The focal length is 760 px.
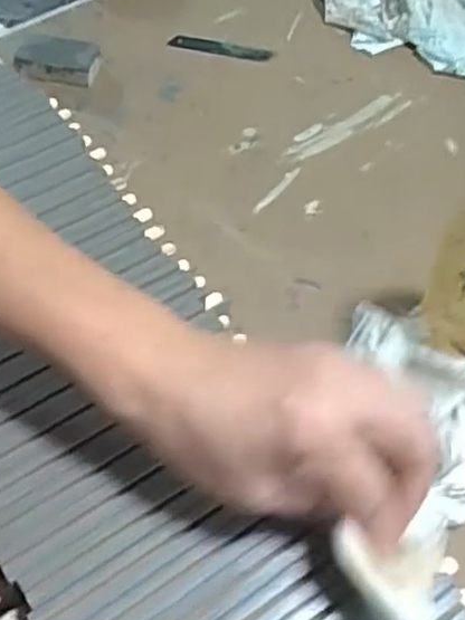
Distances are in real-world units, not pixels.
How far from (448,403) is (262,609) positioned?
0.147 meters

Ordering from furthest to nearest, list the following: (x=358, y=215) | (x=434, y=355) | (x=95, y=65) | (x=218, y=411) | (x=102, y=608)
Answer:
1. (x=95, y=65)
2. (x=358, y=215)
3. (x=434, y=355)
4. (x=102, y=608)
5. (x=218, y=411)

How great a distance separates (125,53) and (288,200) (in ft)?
0.818

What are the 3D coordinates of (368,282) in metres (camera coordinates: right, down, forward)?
(0.099, -0.021, 0.559)

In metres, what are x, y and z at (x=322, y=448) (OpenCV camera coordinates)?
(0.033, 0.052, 0.289)

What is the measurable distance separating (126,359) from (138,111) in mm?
408

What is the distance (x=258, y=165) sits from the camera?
0.626 m

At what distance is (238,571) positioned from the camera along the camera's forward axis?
33.7 centimetres

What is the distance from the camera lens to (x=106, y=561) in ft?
1.105

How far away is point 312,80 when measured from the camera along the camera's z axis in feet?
2.245

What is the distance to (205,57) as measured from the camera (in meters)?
0.699

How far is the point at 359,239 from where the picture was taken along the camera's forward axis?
58.4cm

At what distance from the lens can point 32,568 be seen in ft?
1.088

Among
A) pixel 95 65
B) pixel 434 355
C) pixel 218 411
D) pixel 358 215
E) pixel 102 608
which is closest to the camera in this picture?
pixel 218 411

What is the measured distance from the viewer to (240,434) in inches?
11.54

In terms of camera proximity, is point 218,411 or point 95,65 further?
point 95,65

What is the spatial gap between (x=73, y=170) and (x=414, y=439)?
0.269 m

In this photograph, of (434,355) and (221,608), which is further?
(434,355)

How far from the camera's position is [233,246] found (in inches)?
23.09

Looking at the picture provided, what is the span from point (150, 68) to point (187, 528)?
48.6cm

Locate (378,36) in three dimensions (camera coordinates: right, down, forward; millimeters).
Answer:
(138, -259, 713)

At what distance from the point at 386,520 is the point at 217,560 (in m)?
0.077
